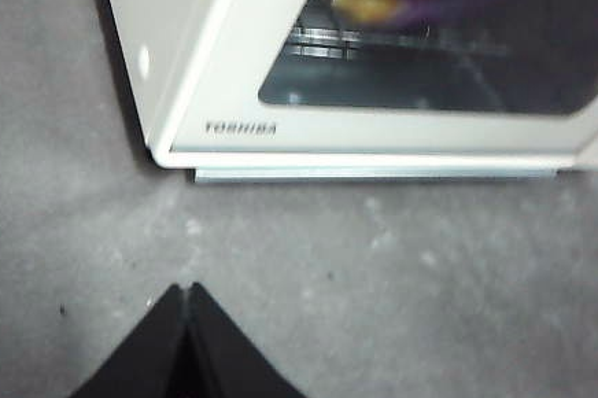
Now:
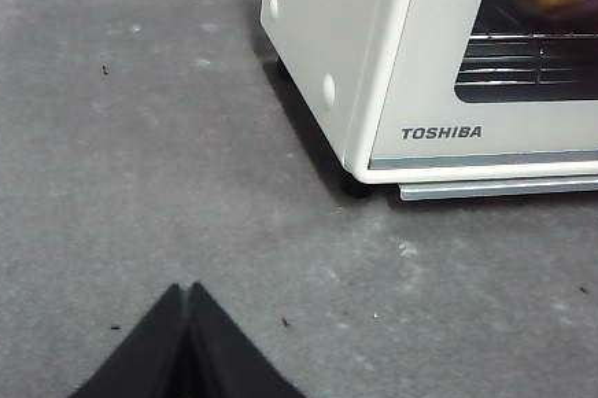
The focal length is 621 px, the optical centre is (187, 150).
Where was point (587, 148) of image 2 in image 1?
[365, 146]
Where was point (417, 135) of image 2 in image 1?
[218, 128]
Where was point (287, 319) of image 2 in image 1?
[65, 306]
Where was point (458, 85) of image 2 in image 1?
[262, 89]
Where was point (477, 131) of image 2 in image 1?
[273, 128]
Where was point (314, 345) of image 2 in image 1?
[87, 334]
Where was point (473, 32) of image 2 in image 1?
[282, 49]
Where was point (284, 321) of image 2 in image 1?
[62, 309]
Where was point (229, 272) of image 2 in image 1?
[15, 250]
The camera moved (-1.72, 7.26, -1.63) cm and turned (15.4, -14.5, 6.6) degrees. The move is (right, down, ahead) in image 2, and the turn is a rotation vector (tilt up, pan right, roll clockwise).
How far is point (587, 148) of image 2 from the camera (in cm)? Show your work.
Same point in image 1: (365, 146)
Lens distortion: small
Without the rotation = (365, 146) rotated by (-15.4, 14.5, -6.6) degrees = (571, 293)
Shift in y = 293 - 148 = 145 px
Pixels from centre = 293 - 150 = 143 px
Depth = (focal length × move down - pixels from centre × move ahead) / shift = (621 × 7.26 - 143 × (-1.63)) / 145 = (4508.46 - (-233.09)) / 145 = 4741.55 / 145 = 32.7 cm
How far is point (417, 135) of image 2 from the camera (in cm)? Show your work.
Same point in image 1: (218, 128)
Lens distortion: small
Without the rotation = (218, 128) rotated by (-15.4, 14.5, -6.6) degrees = (392, 288)
Shift in y = 288 - 135 = 153 px
Pixels from centre = 288 - 150 = 138 px
Depth = (focal length × move down - pixels from centre × move ahead) / shift = (621 × 7.26 - 138 × (-1.63)) / 153 = (4508.46 - (-224.94)) / 153 = 4733.4 / 153 = 30.9 cm
